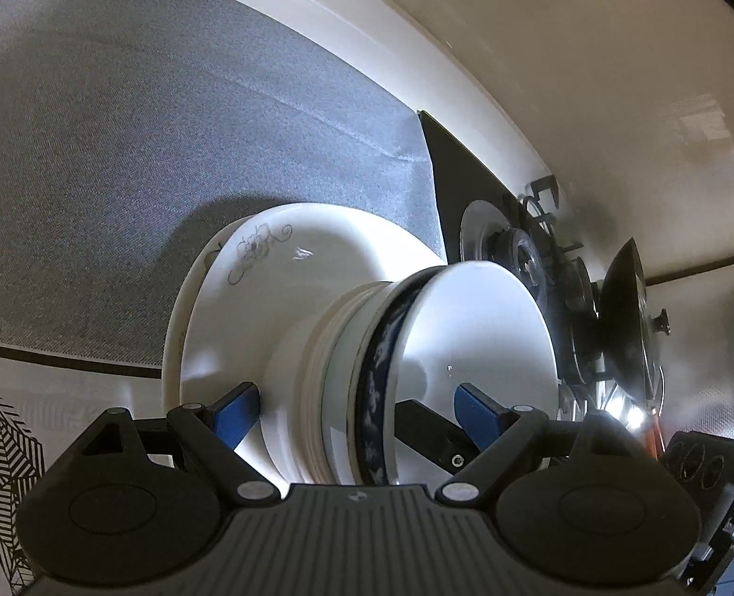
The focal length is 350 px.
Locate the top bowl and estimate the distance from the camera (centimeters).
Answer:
[482, 330], 16.3 centimeters

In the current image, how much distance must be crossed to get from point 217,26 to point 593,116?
0.547m

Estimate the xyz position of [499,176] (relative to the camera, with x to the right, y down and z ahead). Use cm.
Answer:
(21.5, -19.7, 51.2)

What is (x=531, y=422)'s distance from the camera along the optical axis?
8.9 centimetres

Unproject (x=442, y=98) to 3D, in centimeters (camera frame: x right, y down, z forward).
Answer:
(10.9, -28.3, 42.9)

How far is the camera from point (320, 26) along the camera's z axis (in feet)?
0.860

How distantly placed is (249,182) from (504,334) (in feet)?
0.561

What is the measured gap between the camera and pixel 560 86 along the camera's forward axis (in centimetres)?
38.9

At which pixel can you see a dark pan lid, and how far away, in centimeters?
(627,311), 49.9 centimeters

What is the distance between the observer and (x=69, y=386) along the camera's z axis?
0.364 ft

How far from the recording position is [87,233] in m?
0.129

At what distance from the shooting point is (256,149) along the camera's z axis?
0.208m

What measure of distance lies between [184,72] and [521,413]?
26.6cm

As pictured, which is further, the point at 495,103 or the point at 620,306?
the point at 620,306

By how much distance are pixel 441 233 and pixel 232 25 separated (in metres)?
0.265

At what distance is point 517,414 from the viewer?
10.2 cm

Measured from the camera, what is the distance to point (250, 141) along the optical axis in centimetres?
20.6

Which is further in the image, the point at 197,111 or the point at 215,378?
the point at 197,111
